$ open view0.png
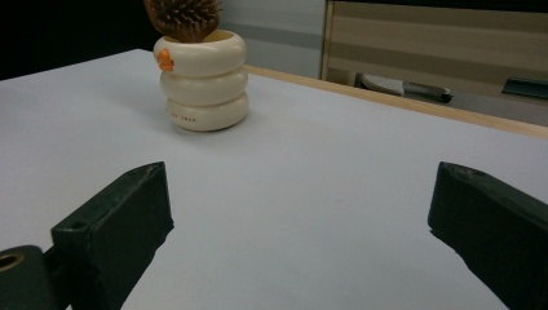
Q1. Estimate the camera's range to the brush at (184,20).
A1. 0.305 metres

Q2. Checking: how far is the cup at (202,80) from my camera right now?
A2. 0.299 metres

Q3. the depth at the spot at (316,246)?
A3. 0.201 metres

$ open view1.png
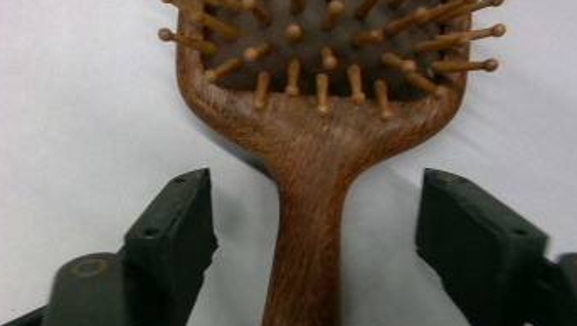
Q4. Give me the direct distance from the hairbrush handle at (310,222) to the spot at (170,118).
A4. 0.061 metres

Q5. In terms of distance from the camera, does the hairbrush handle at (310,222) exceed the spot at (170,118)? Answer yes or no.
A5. no

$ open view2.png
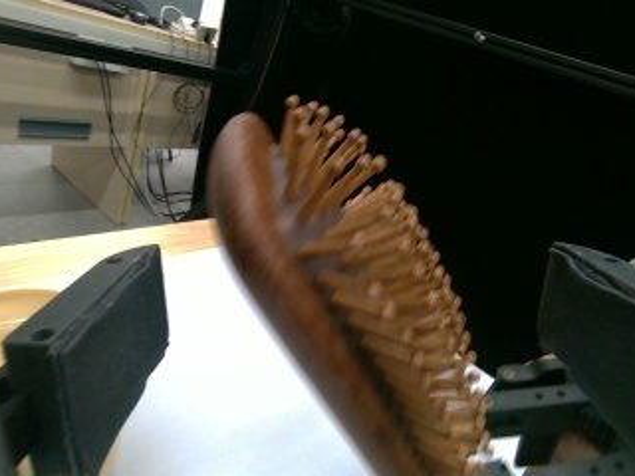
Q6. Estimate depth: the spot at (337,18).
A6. 1.380 metres

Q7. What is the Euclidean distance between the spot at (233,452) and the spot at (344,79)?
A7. 1.323 metres

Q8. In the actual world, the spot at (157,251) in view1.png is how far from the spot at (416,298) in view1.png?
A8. 0.086 metres

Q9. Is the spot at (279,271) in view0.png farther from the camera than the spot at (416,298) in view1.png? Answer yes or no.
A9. yes

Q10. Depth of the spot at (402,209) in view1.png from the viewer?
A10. 0.117 metres

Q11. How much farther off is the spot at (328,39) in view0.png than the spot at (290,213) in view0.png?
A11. 1.212 metres

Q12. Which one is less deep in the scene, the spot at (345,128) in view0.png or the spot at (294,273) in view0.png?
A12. the spot at (294,273) in view0.png

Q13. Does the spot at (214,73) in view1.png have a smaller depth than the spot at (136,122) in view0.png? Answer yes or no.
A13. yes

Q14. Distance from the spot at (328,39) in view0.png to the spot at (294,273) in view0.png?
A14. 1.454 metres

